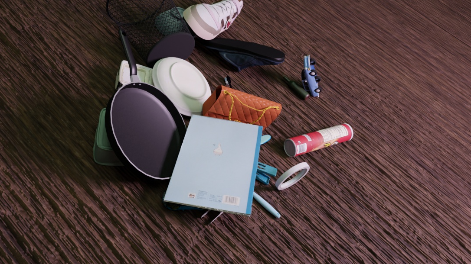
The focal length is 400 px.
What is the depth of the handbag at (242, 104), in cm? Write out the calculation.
Edges: (206, 99), (278, 116)
True span parallel to the image plane ~ 18.6 cm
Span in the image = sqrt((278 - 206)**2 + (116 - 99)**2) = 74 px
Distance = focal length * true span / span in the image = 400 * 18.6 / 74 = 100.5 cm
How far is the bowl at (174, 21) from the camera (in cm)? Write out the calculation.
Edges: (155, 25), (183, 19)
True span parallel to the image plane ~ 9.1 cm
Span in the image = sqrt((183 - 155)**2 + (25 - 19)**2) = 29 px
Distance = focal length * true span / span in the image = 400 * 9.1 / 29 = 125.5 cm
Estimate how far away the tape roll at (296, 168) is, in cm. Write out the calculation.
Edges: (276, 187), (308, 164)
True span parallel to the image plane ~ 9.5 cm
Span in the image = sqrt((308 - 276)**2 + (187 - 164)**2) = 39 px
Distance = focal length * true span / span in the image = 400 * 9.5 / 39 = 97.4 cm
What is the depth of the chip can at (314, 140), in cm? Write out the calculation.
Edges: (284, 149), (353, 130)
True span parallel to the image plane ~ 19.7 cm
Span in the image = sqrt((353 - 284)**2 + (149 - 130)**2) = 72 px
Distance = focal length * true span / span in the image = 400 * 19.7 / 72 = 109.4 cm
